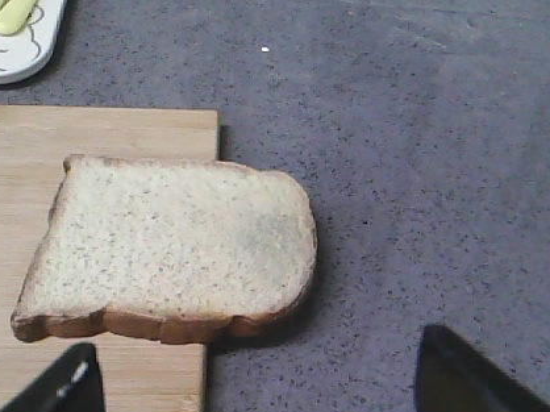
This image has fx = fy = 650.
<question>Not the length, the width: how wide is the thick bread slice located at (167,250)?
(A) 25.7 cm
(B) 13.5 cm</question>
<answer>B</answer>
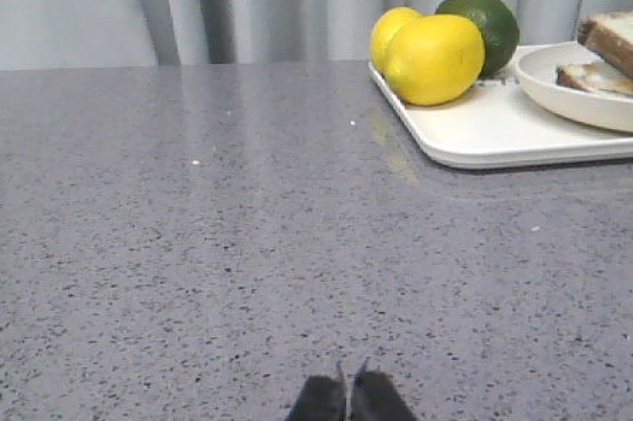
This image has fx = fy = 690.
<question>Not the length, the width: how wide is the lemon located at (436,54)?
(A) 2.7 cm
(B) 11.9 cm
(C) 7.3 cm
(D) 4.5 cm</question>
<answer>C</answer>
